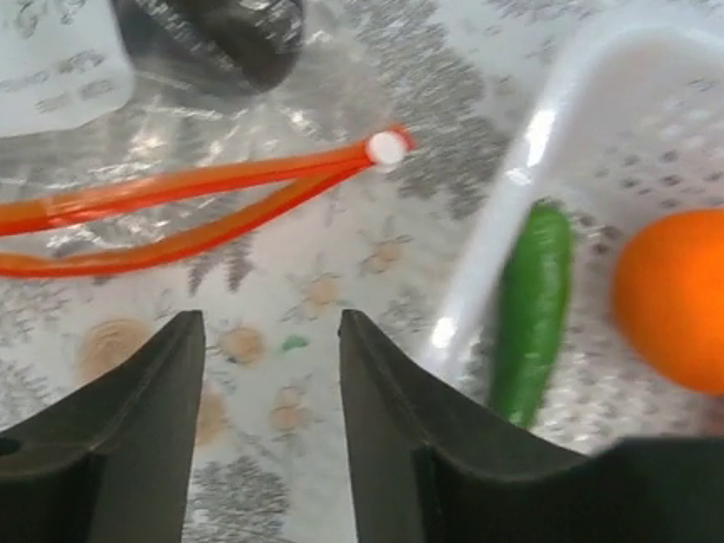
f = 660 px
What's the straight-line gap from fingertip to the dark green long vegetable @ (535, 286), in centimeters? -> 17.0
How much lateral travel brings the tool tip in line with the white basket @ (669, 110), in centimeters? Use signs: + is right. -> +14.7
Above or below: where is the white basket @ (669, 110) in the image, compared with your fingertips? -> above
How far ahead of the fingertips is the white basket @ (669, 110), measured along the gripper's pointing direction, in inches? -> 4.5
